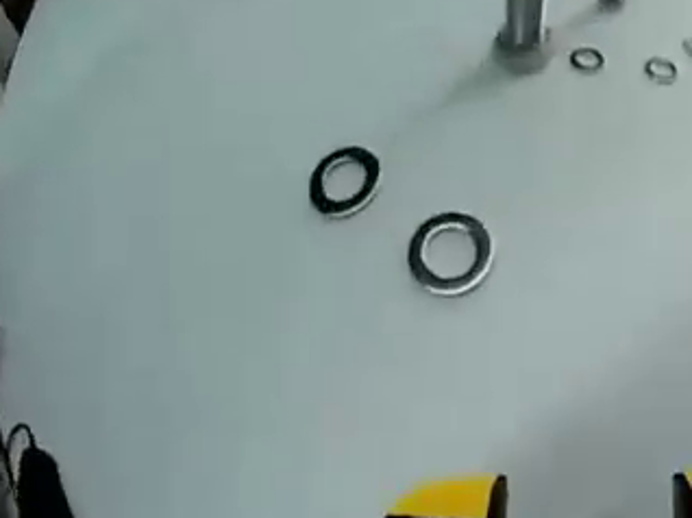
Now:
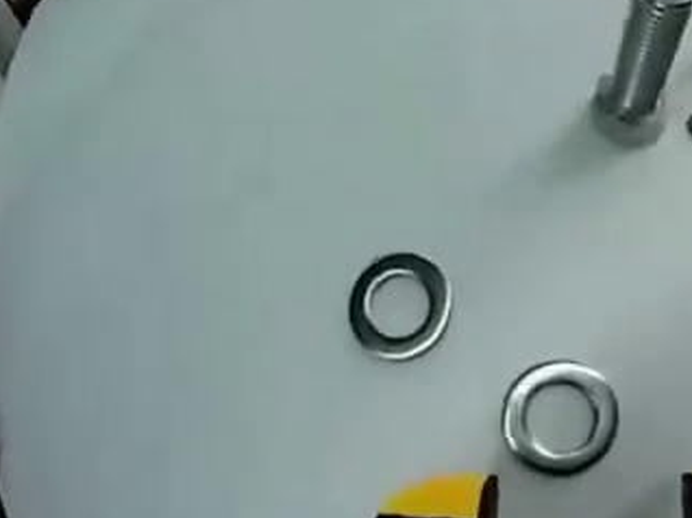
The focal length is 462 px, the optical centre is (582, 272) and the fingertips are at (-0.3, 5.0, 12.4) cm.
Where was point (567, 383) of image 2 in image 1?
[458, 225]
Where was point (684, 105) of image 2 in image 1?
[569, 43]
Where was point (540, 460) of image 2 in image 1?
[435, 283]
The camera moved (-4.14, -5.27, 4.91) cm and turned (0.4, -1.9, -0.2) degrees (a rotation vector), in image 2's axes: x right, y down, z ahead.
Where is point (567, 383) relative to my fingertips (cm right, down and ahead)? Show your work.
Same point in image 1: (458, 225)
Lens distortion: small
Corrected for the turn = (458, 225) rotated by (-0.4, 1.9, 0.2) degrees = (475, 228)
Shift in y = 228 - 383 = -155 px
Pixels from centre = 228 - 272 = -44 px
Depth = (focal length · move down - pixels from centre · move ahead) / shift = (462 · (-5.27) - (-44) · 4.91) / (-155) = (-2434.74 - (-216.04)) / (-155) = -2218.7 / (-155) = 14.3 cm
Right of the camera = (x - centre x) · depth / focal length = (567 - 582) · 14.3 / 462 = -0.5 cm
Down from the camera = (y - centre y) · depth / focal length = (383 - 272) · 14.3 / 462 = 3.4 cm
Offset = (right, down, depth) - fingertips = (-0.5, 3.4, 14.3) - (-0.3, 5.0, 12.4) = (-0.2, -1.6, 1.9) cm
Would closing now pinch that exact spot? no
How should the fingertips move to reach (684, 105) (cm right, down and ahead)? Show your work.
Same point in image 1: (569, 43)
Lens distortion: large, but it mostly cancels out here
Corrected for the turn = (569, 43) rotated by (-0.4, 1.9, 0.2) degrees = (585, 47)
Shift in x = 585 - 684 = -99 px
Pixels from centre = 585 - 582 = 3 px
Depth = (focal length · move right - pixels from centre · move ahead) / shift = (462 · (-4.14) - 3 · 4.91) / (-99) = (-1912.68 - 14.73) / (-99) = -1927.41 / (-99) = 19.5 cm
Right of the camera ≈ 4.6 cm
Down from the camera ≈ -7.5 cm
Offset = (right, down, depth) - fingertips = (4.6, -7.5, 19.5) - (-0.3, 5.0, 12.4) = (4.9, -12.5, 7.1) cm
Would closing now pinch that exact spot? no
